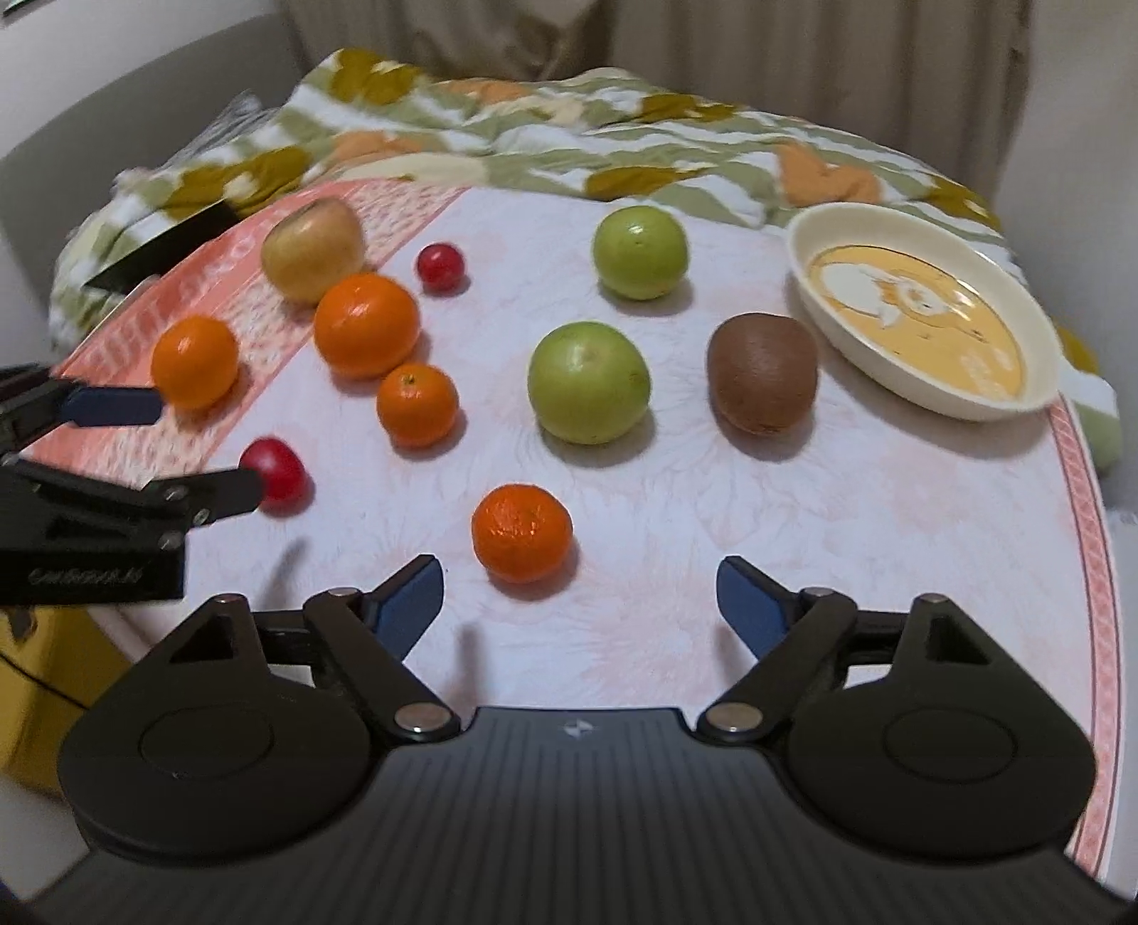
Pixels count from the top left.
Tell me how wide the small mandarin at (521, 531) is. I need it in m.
approx. 0.036 m
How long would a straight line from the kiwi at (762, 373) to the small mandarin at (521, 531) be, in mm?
approx. 119 mm
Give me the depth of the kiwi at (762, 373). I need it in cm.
approx. 21.5 cm
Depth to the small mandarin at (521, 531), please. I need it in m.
approx. 0.179 m
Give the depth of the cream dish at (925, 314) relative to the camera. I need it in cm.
approx. 28.6 cm
